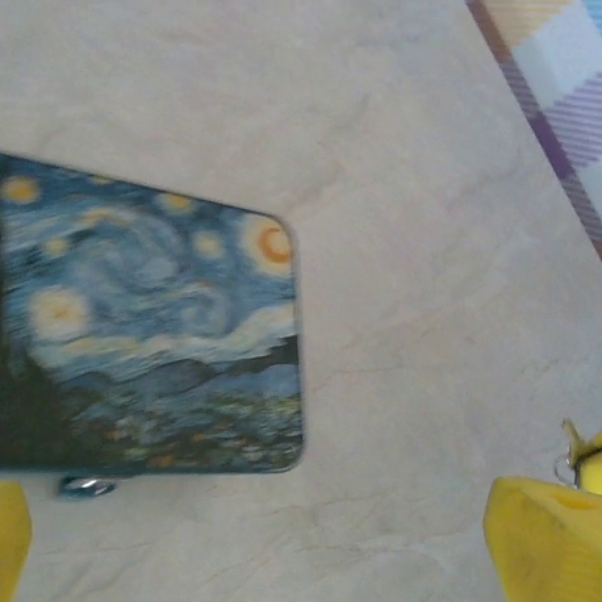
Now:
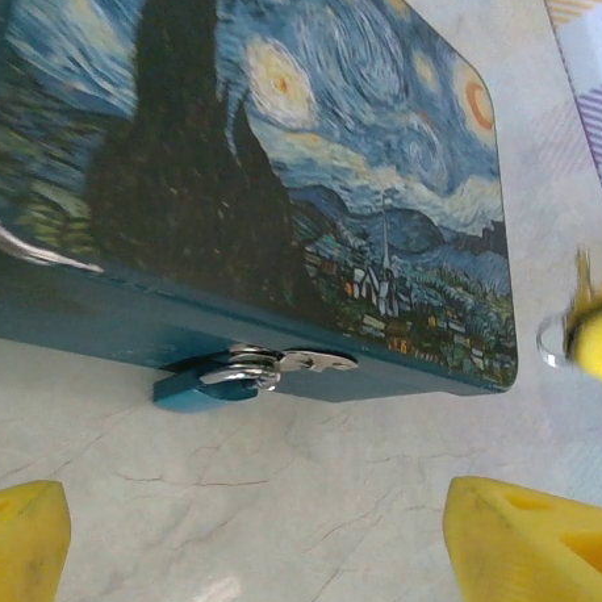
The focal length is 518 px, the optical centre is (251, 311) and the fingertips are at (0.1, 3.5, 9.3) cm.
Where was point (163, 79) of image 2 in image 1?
out of view
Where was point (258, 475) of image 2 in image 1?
[147, 538]
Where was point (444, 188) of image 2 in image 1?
[222, 331]
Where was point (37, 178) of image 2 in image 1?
out of view
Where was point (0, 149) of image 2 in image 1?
out of view
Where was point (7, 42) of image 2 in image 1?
out of view
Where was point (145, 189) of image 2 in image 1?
out of view
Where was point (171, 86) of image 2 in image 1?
out of view
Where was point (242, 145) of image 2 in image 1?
[21, 368]
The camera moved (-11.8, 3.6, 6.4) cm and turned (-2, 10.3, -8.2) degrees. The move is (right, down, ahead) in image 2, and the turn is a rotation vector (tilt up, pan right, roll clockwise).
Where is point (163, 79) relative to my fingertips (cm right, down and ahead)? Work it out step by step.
In image 1: out of view, so can't triangulate
Depth by eye ≈ 10.1 cm
Right of the camera = (x - centre x) * depth / focal length = (163 - 251) * 10.1 / 518 = -1.7 cm
Down from the camera = (y - centre y) * depth / focal length = (79 - 311) * 10.1 / 518 = -4.5 cm
From the fingertips = (right, down, depth) - fingertips = (-1.7, -4.5, 10.1) - (0.1, 3.5, 9.3) = (-1.8, -8.0, 0.8) cm
Between the fingers? no
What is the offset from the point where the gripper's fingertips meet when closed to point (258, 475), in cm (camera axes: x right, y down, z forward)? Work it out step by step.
In image 1: (147, 538)
Lens distortion: small
Without the rotation = (147, 538) rotated by (2, -10.3, 8.2) degrees = (16, 505)
Shift in x = 16 - 258 = -242 px
Pixels from centre = 16 - 251 = -235 px
Depth = (focal length * move right - pixels from centre * move ahead) / shift = (518 * (-11.8) - (-235) * 6.4) / (-242) = (-6112.4 - (-1504)) / (-242) = -4608.4 / (-242) = 19.0 cm
Right of the camera = (x - centre x) * depth / focal length = (258 - 251) * 19.0 / 518 = 0.3 cm
Down from the camera = (y - centre y) * depth / focal length = (475 - 311) * 19.0 / 518 = 6.0 cm
From the fingertips = (right, down, depth) - fingertips = (0.3, 6.0, 19.0) - (0.1, 3.5, 9.3) = (0.2, 2.5, 9.7) cm
Between the fingers? no
